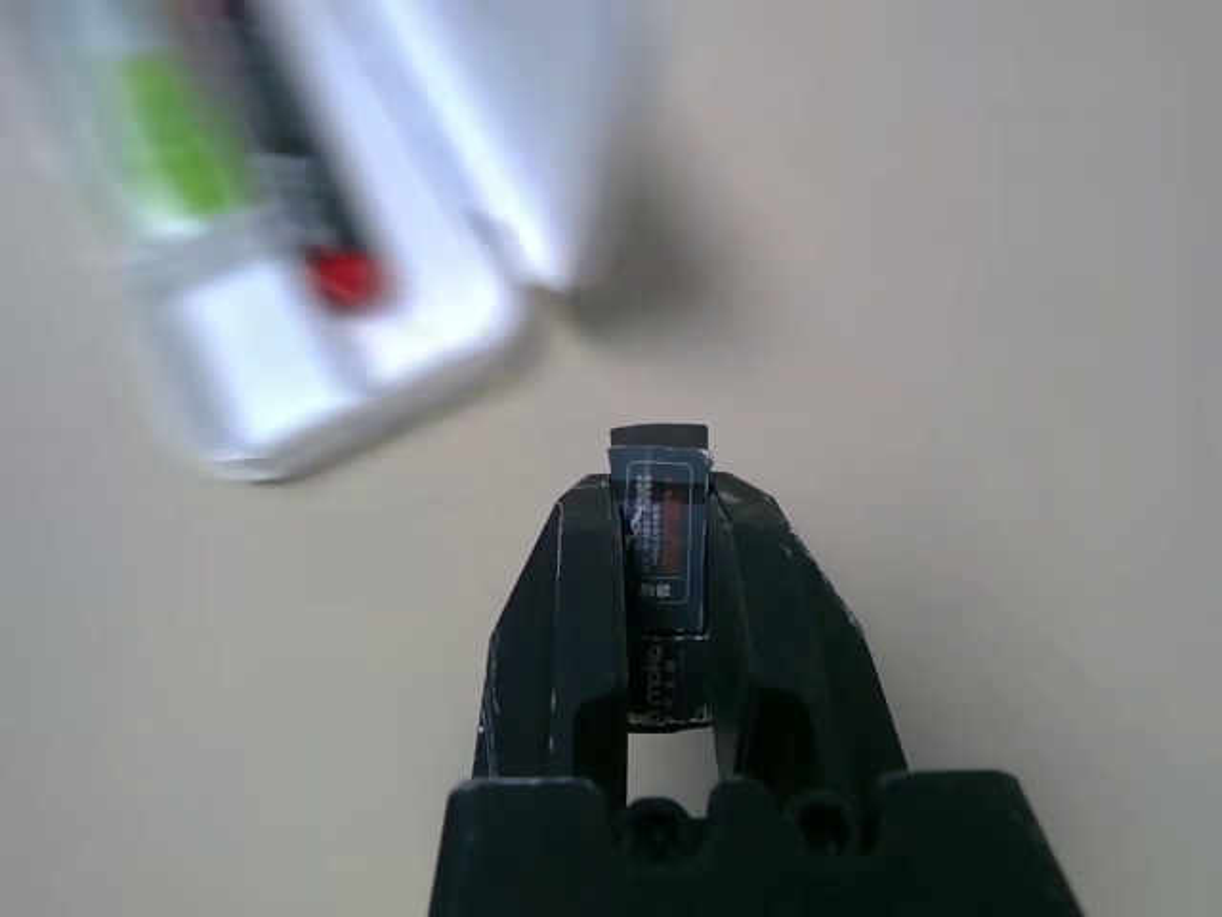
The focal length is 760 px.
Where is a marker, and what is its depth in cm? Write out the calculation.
Location: (291, 163)
Endpoints: (255, 166), (312, 139)
Size in pixels = √((312 - 255)² + (166 - 139)²) = 63 px
Actual size ≈ 1.7 cm
Depth = focal length × actual size / size in pixels = 760 × 1.7 / 63 = 20.5 cm
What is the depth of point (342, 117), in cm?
20.9
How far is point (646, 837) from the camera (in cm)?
6.3
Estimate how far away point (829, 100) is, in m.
0.219
